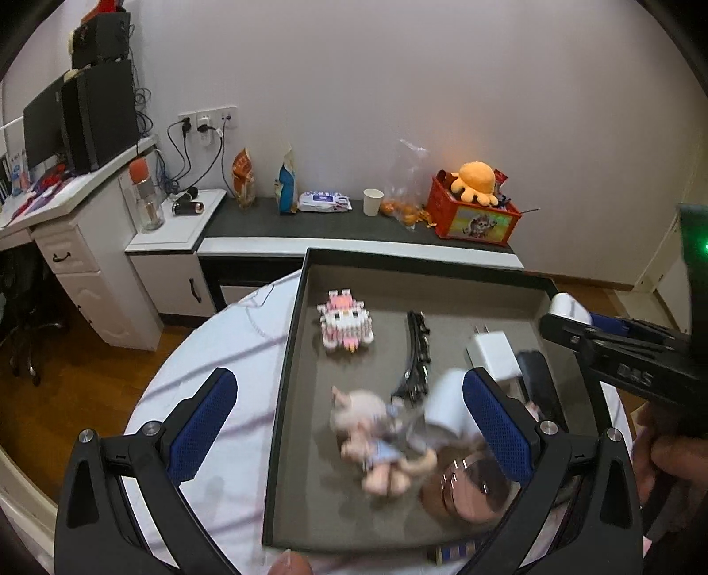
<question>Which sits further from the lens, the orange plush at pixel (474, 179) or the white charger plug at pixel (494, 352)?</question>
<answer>the orange plush</answer>
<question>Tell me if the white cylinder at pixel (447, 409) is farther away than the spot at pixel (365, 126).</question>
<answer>nope</answer>
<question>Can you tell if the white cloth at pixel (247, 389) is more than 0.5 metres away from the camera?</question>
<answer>nope</answer>
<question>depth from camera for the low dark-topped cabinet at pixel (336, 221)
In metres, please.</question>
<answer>0.946 metres</answer>
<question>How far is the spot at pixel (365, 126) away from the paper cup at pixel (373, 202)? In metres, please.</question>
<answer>0.293 metres</answer>
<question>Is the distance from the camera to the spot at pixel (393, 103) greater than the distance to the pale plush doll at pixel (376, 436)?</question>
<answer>yep</answer>
